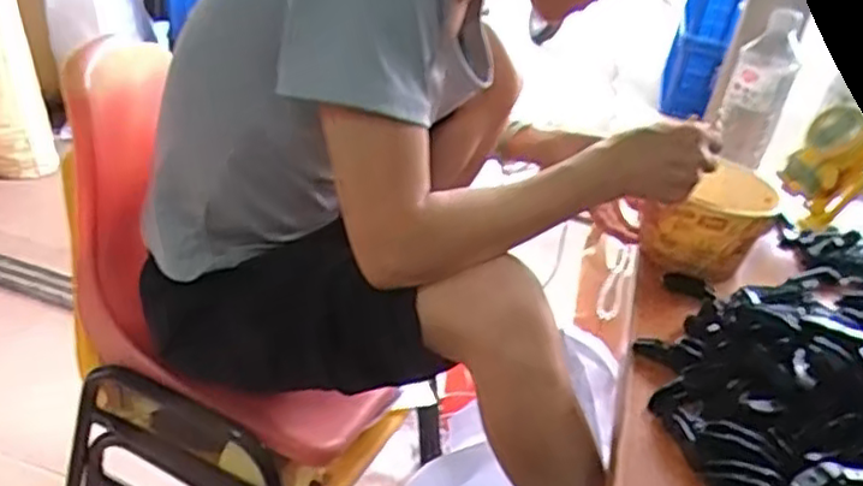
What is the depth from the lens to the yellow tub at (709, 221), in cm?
77.6
